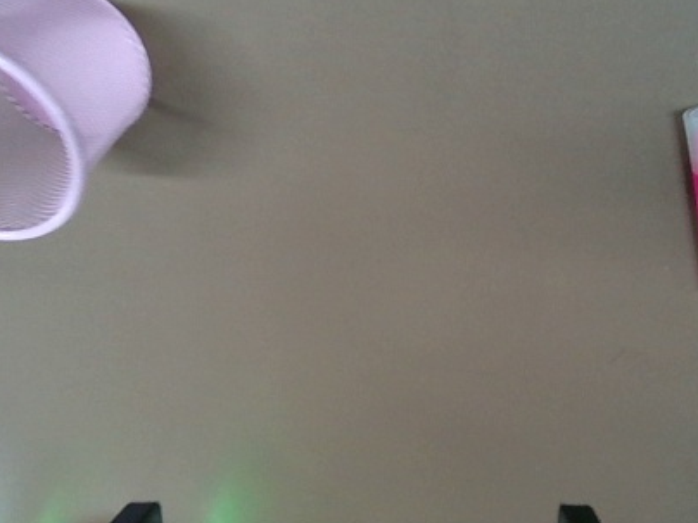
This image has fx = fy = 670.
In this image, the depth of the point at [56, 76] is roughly 11.1 inches.
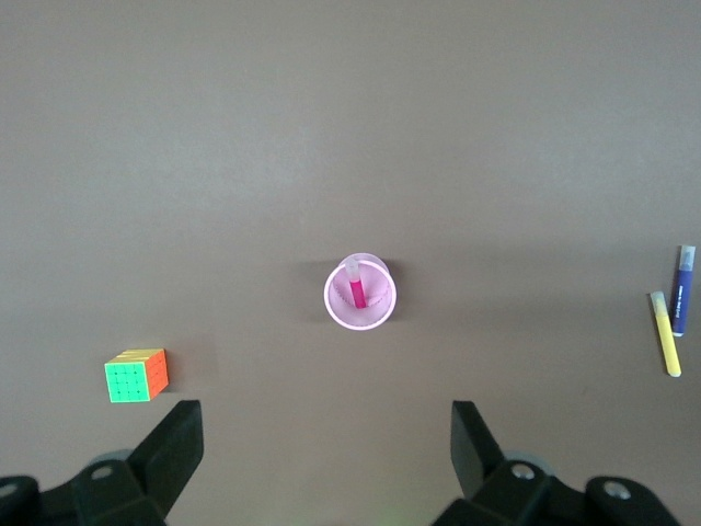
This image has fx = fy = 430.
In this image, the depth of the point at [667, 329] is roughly 23.7 inches.
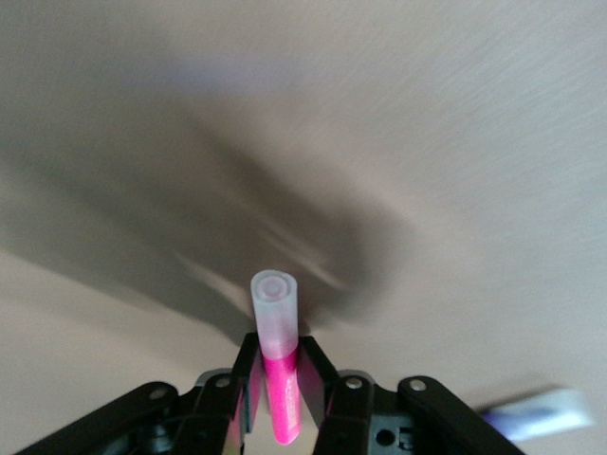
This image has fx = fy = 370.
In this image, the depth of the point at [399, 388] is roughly 4.2 inches.
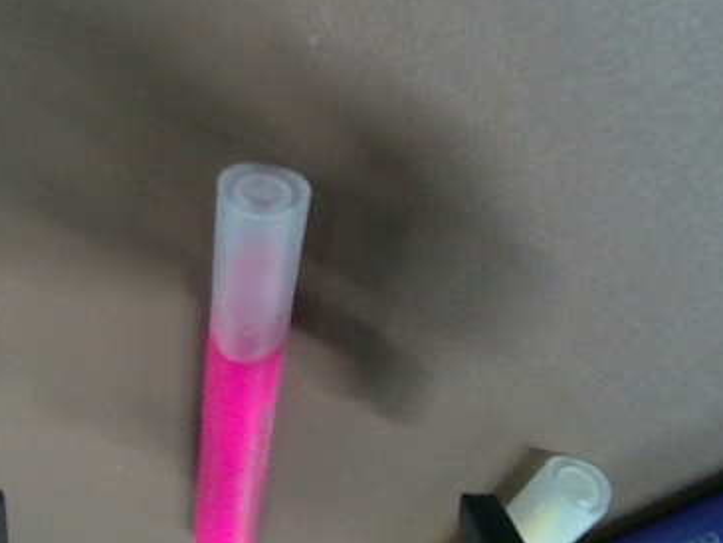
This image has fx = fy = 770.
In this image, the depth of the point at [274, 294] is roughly 5.4 inches.
